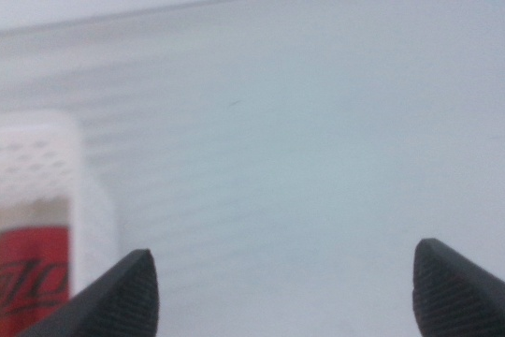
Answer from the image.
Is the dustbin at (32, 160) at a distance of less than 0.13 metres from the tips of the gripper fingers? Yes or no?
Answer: No.
